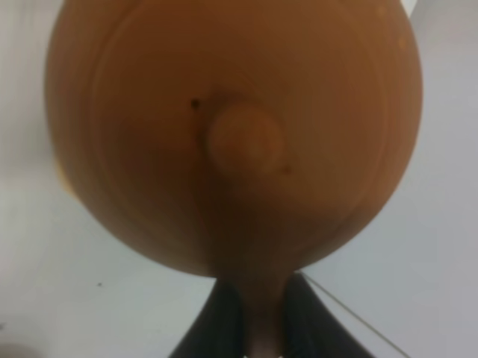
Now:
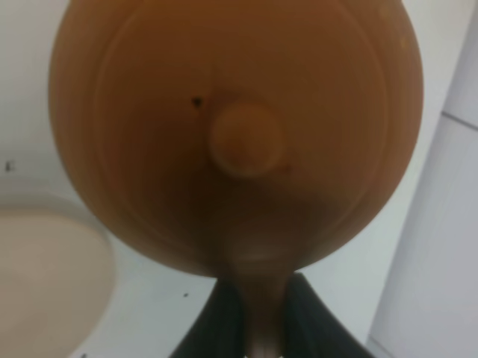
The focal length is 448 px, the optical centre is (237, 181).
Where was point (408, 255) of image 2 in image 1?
out of view
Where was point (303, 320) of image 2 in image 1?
on the gripper
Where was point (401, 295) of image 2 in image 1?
out of view
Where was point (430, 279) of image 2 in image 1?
out of view
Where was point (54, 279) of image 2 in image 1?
out of view
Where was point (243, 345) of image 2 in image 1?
on the gripper
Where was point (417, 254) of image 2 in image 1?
out of view
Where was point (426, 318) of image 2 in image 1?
out of view
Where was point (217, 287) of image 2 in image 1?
on the gripper
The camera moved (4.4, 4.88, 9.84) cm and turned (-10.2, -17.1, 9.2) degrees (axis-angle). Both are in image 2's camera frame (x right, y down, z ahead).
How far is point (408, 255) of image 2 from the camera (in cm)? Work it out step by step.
Same point in image 1: out of view, so can't triangulate
Estimated depth ≈ 54.5 cm
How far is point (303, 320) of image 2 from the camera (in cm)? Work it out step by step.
Same point in image 1: it moves with the camera, so can't triangulate
Estimated depth ≈ 9.0 cm
